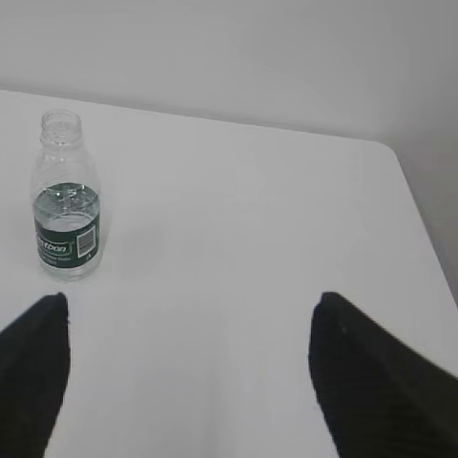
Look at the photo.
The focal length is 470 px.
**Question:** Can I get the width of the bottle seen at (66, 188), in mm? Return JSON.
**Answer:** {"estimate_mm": 56}

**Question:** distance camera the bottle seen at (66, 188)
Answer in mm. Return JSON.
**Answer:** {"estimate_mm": 385}

